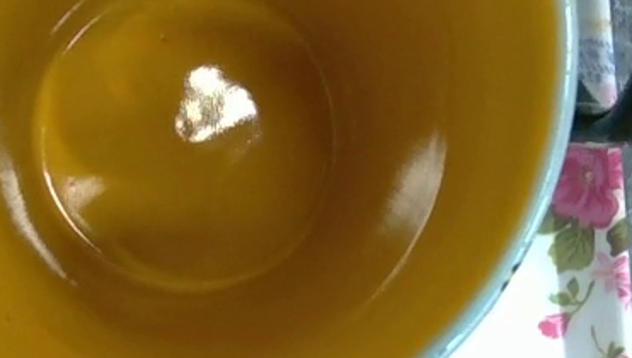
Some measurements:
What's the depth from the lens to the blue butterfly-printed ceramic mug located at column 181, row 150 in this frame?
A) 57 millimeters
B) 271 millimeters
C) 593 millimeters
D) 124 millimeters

D

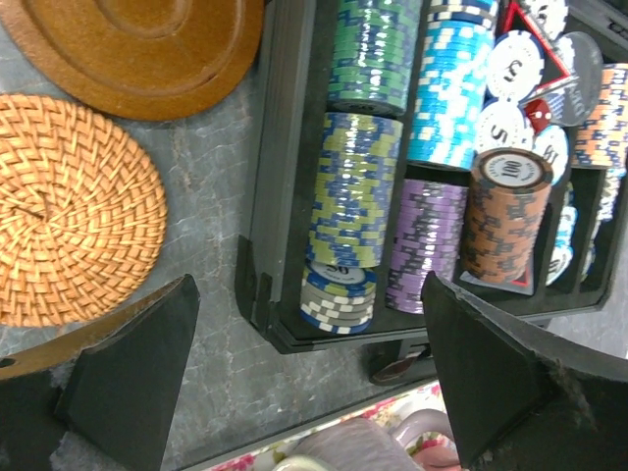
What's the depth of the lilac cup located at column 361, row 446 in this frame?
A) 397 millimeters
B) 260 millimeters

B

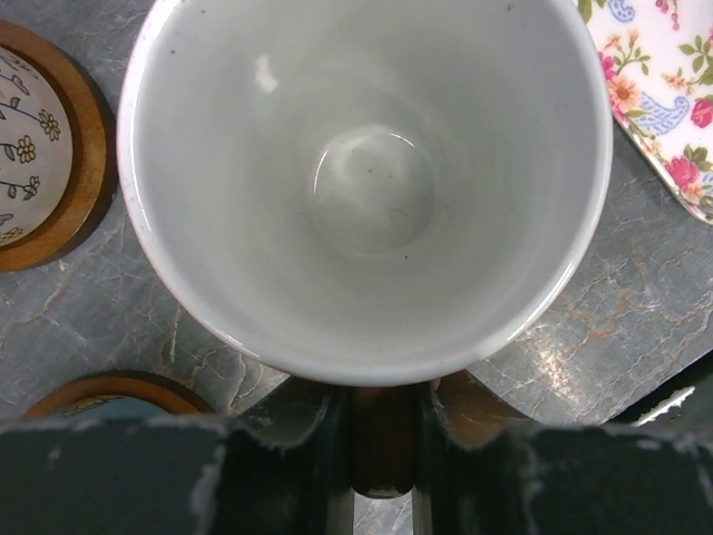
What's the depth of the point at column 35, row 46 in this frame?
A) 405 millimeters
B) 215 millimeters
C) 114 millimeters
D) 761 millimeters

B

